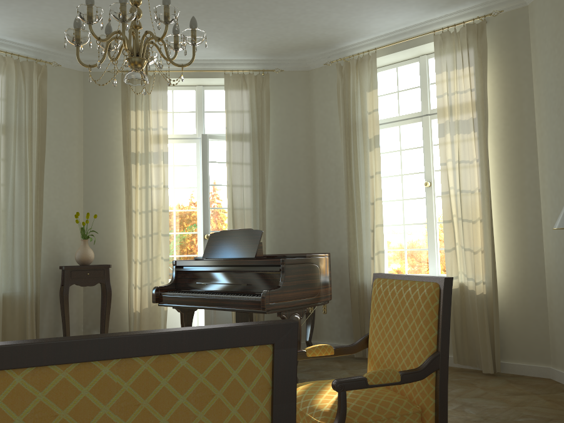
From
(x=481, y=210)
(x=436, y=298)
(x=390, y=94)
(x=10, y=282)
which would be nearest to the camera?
(x=436, y=298)

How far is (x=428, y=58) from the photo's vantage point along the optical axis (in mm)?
6262

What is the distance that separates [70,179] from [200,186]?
61.2 inches

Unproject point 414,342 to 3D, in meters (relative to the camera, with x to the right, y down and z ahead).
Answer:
(0.61, 0.60, 2.54)

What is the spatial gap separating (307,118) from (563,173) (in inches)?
125

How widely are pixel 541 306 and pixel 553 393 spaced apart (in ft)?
2.84

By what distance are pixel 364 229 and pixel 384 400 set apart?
3.88m

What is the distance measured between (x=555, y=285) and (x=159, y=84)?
191 inches

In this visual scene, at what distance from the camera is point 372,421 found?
2323 millimetres

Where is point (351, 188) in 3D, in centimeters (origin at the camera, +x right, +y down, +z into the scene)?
(79, -26, 632)

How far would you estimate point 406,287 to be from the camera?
2683 mm

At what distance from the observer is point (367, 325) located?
6129 millimetres

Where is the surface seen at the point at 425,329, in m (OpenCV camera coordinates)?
(0.64, 0.53, 2.49)

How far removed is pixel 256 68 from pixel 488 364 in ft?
14.2

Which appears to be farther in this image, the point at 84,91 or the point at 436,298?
the point at 84,91

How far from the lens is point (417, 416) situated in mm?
2405

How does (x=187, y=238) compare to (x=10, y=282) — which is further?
(x=187, y=238)

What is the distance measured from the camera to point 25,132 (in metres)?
6.07

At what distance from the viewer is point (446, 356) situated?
243cm

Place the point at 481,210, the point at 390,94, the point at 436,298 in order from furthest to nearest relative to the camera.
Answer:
the point at 390,94, the point at 481,210, the point at 436,298

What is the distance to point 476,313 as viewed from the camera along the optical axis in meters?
5.34

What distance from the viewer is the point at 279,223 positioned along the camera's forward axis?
6869mm

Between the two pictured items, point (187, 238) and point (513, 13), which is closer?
point (513, 13)
